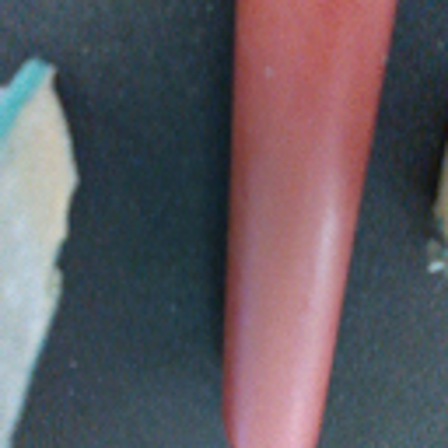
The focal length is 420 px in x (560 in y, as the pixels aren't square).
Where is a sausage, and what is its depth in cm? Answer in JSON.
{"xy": [288, 211], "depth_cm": 6.9}
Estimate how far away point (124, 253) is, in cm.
9.7
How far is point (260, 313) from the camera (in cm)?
8.1
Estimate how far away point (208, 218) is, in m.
0.094
